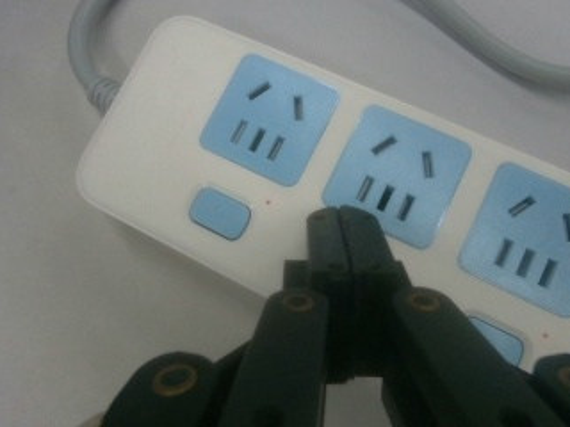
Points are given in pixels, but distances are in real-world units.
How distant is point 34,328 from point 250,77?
122 millimetres

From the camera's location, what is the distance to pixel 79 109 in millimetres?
161

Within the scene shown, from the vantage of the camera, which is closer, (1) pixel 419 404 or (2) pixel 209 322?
(1) pixel 419 404

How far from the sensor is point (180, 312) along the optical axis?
143 mm

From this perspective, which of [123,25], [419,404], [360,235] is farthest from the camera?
[123,25]

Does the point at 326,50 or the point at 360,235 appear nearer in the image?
the point at 360,235

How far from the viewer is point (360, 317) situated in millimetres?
77

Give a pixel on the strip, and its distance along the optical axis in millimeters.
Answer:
(161, 134), 123 millimeters

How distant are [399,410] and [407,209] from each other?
5.7 centimetres

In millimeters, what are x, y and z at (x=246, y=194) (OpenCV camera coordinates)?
(-11, -6, 116)

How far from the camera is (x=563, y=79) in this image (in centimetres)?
13.2

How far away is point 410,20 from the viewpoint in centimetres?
14.8

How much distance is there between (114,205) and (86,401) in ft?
0.248

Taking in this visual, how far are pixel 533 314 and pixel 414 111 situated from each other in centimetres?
6.6

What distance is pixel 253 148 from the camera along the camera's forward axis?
0.386 ft

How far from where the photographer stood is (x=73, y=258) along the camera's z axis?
0.496 feet

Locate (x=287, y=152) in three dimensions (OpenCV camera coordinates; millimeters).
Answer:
(1, -18, 116)

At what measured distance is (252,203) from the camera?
0.379 ft
